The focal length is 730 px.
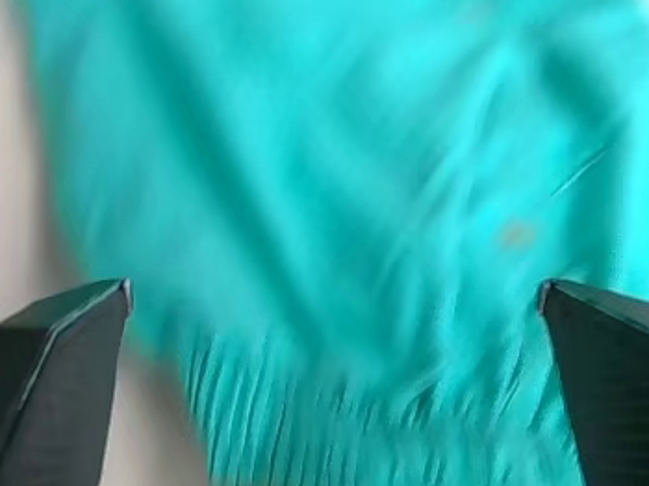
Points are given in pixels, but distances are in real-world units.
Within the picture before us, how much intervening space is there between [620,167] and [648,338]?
159 millimetres

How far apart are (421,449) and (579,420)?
51 mm

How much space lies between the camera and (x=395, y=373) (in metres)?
0.148

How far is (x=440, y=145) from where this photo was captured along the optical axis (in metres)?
0.204

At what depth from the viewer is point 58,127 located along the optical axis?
7.58 inches

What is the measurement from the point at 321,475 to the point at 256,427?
0.016 meters

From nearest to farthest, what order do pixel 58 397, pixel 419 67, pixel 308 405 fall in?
pixel 58 397 < pixel 308 405 < pixel 419 67

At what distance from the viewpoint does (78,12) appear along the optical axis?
0.210m

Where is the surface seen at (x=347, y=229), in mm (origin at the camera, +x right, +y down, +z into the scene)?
(6, -4, 179)

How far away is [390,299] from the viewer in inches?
6.45

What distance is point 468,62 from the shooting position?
23.6cm

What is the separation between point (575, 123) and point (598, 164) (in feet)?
0.061

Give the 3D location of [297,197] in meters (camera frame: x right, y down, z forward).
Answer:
(-0.007, -0.012, 0.183)

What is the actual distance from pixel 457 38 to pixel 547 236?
0.085 meters

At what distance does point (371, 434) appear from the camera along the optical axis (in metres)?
0.141

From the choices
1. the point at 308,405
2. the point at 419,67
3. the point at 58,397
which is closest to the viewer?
the point at 58,397

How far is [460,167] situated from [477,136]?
0.017 meters

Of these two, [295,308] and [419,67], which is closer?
[295,308]

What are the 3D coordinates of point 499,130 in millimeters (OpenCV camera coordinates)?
(53, -34, 220)

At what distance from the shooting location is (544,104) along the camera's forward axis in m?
0.237

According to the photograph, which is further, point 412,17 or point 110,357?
point 412,17

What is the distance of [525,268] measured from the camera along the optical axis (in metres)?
0.187

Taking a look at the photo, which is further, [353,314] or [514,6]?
[514,6]
